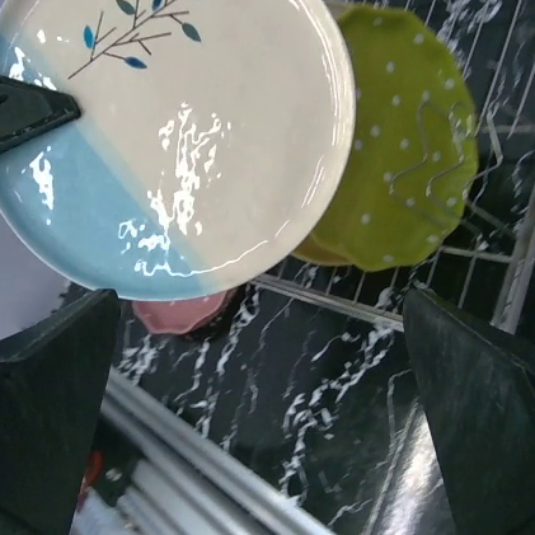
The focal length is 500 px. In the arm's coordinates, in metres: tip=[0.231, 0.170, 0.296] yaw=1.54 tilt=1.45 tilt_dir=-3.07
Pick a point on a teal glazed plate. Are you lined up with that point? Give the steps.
Teal glazed plate: at (200, 55)
Going straight down, the gripper lands at: (514, 429)
Error right in the picture ≈ -0.051 m
Error up in the picture ≈ 0.160 m
Picture right, in the arm's axes = (cos(yaw), sin(yaw)) = (cos(1.54), sin(1.54)) = (0.031, 1.000)
Picture up, in the arm's axes = (-sin(yaw), cos(yaw)) = (-1.000, 0.031)
Move = error right * picture right + error up * picture up = -0.051 * (0.031, 1.000) + 0.160 * (-1.000, 0.031) = (-0.162, -0.046) m
Target = tip + move = (0.231, 0.170) + (-0.162, -0.046) = (0.069, 0.124) m
Length of the move = sqrt((-0.162)^2 + (-0.046)^2) = 0.168 m
Lined up (within 0.02 m)? 0.168 >= 0.02, so no
